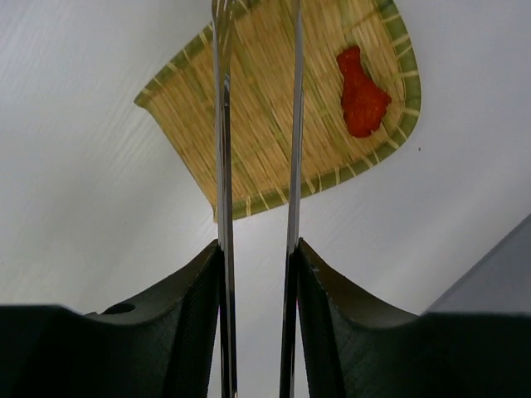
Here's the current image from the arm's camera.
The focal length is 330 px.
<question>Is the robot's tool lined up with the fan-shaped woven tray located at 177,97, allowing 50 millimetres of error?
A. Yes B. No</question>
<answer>B</answer>
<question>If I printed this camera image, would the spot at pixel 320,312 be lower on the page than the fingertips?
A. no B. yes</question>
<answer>B</answer>
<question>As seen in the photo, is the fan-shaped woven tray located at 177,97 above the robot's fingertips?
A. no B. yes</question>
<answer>B</answer>
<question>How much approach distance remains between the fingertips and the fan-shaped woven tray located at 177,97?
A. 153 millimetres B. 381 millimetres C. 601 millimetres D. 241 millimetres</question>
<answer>A</answer>
